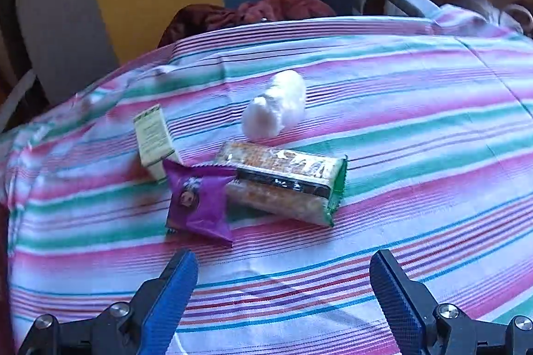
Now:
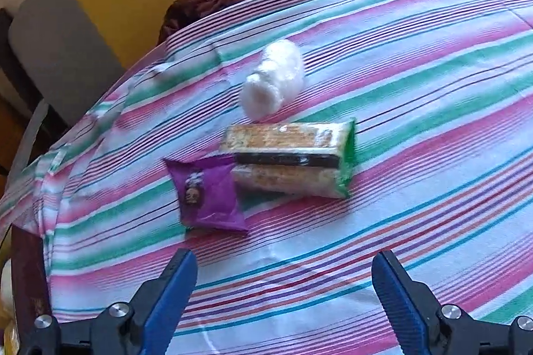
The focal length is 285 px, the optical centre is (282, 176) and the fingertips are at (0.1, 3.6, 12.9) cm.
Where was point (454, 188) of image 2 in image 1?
[427, 231]
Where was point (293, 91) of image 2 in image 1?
[293, 120]
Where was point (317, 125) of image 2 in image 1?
[311, 156]
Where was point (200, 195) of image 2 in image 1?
[195, 200]
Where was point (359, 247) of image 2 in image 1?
[336, 272]
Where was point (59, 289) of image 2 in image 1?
[22, 266]
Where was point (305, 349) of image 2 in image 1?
out of view
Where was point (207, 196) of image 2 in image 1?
[201, 203]
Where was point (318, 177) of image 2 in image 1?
[306, 203]
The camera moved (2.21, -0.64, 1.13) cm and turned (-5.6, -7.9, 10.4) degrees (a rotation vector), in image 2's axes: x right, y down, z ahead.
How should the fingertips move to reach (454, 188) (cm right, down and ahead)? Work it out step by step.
Same point in image 1: (427, 231)
Lens distortion: too large to triangulate
Estimated depth ≈ 15.5 cm
Right of the camera ≈ 10.7 cm
Down from the camera ≈ 0.8 cm
From the fingertips = (right, down, depth) - fingertips = (10.7, 0.8, 15.5) - (0.1, 3.6, 12.9) = (10.6, -2.8, 2.6) cm
Between the fingers? no
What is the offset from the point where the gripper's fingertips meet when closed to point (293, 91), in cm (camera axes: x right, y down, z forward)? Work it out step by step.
Same point in image 1: (293, 120)
Lens distortion: small
Without the rotation = (293, 120) rotated by (5.6, 7.9, -10.4) degrees = (320, 85)
Shift in x = 320 - 293 = 27 px
Pixels from centre = 320 - 282 = 38 px
Depth = (focal length * move right - pixels from centre * move ahead) / shift = (285 * 2.21 - 38 * 1.13) / 27 = (629.85 - 42.94) / 27 = 586.91 / 27 = 21.7 cm
Right of the camera ≈ 0.8 cm
Down from the camera ≈ -6.7 cm
From the fingertips = (right, down, depth) - fingertips = (0.8, -6.7, 21.7) - (0.1, 3.6, 12.9) = (0.7, -10.3, 8.8) cm
Between the fingers? no
